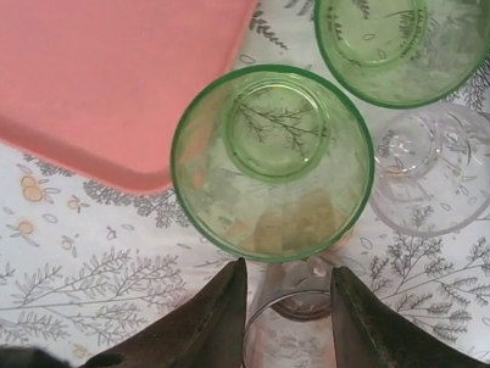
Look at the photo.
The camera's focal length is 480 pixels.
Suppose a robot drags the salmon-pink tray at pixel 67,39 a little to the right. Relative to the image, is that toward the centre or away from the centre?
toward the centre
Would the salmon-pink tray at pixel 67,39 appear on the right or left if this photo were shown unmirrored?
left
